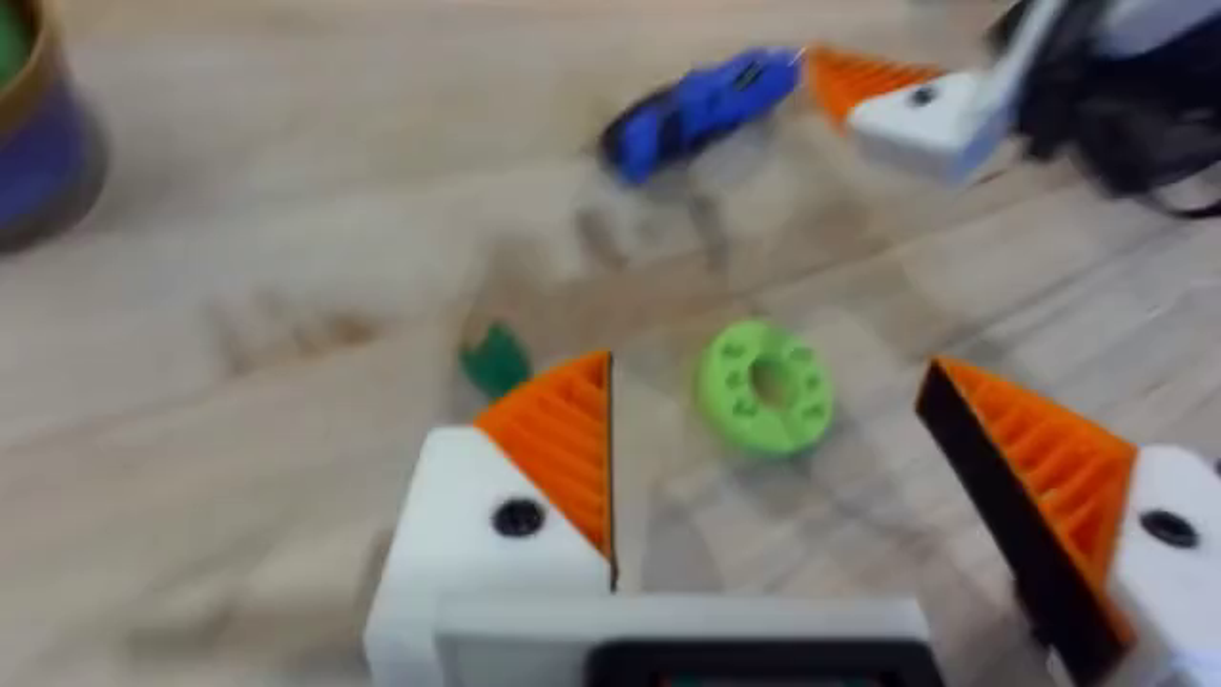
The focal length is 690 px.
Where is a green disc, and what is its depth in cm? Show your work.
Position in the image: (765, 392)
Opposite edges: (703, 359), (829, 422)
Apparent size = √((829 − 703)² + (422 − 359)²) = 141 px
Actual size ≈ 9.0 cm
Depth = focal length × actual size ÷ apparent size = 690 × 9.0 ÷ 141 = 44.0 cm
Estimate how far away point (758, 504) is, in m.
0.421
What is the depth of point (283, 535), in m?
0.325
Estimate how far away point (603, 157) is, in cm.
49.8
